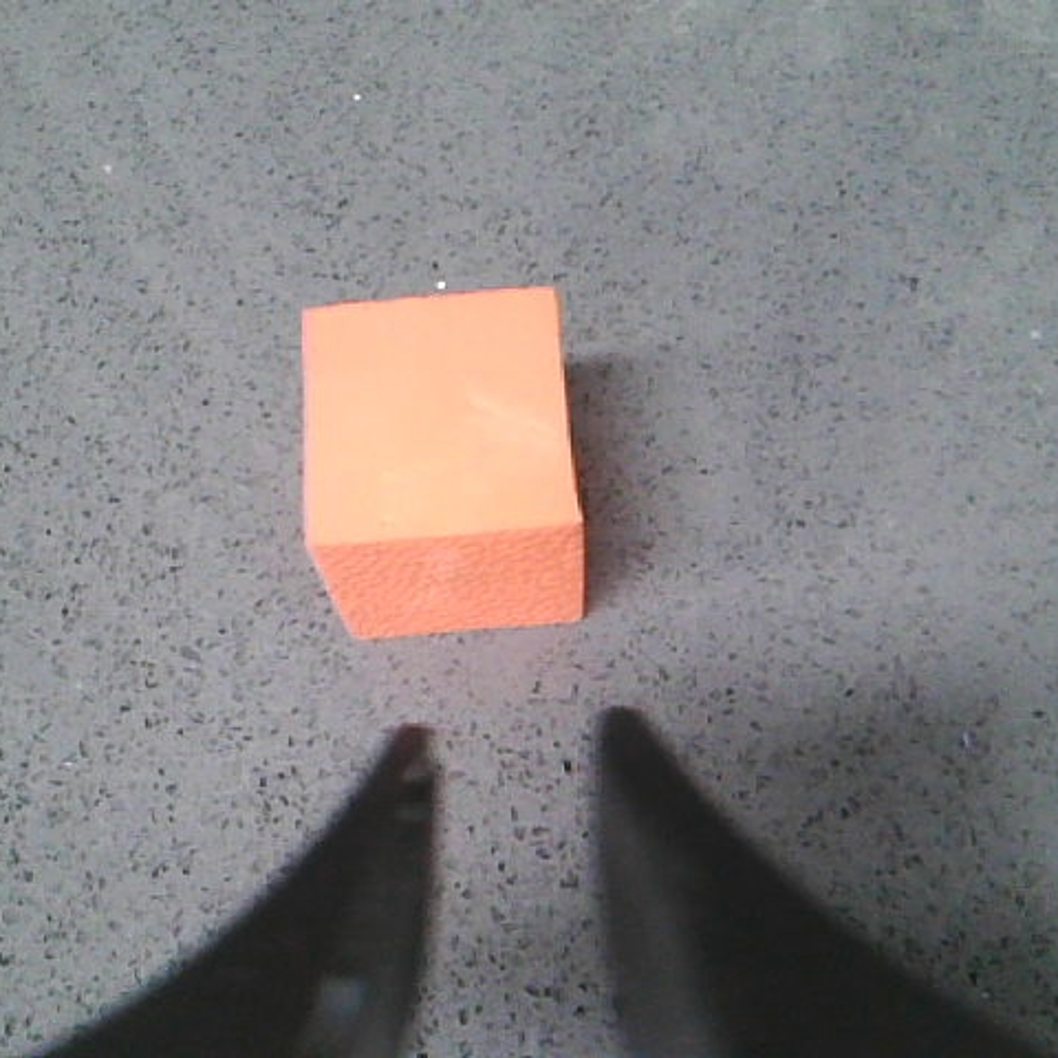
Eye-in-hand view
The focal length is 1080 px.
What's the grasp width for the orange cube near (x=441, y=516)? -> The breadth of the orange cube near (x=441, y=516) is about 2.2 in.
So how far away from us is the orange cube near (x=441, y=516) in this picture? -> Seen from the camera, the orange cube near (x=441, y=516) lies at a depth of 9.0 in.
